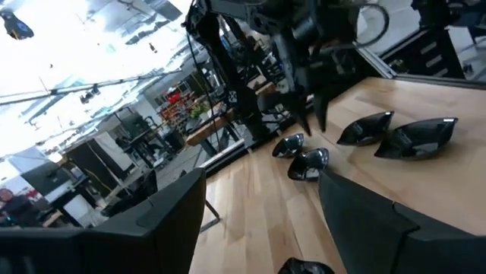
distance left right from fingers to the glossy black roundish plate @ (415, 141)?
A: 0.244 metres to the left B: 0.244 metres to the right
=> B
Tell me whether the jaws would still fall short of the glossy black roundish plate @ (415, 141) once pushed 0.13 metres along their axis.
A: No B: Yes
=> B
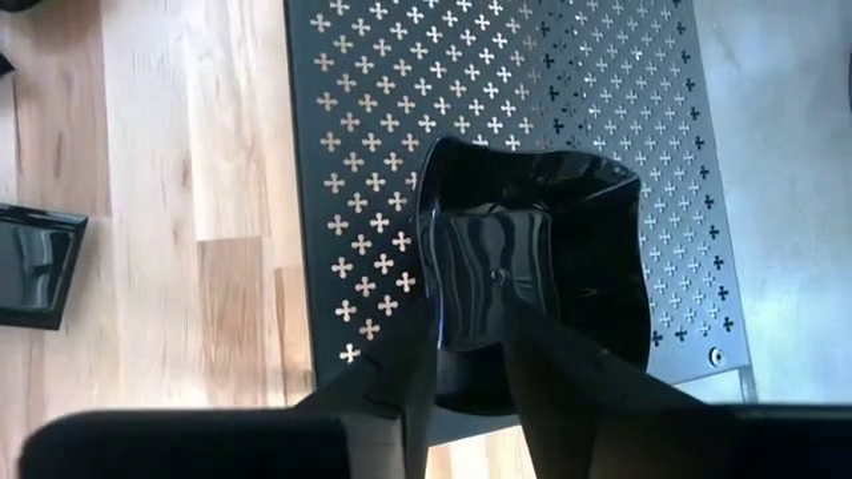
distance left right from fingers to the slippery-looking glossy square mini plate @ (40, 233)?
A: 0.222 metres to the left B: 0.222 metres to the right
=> A
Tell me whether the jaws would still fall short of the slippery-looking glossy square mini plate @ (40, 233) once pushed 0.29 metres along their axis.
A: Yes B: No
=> B
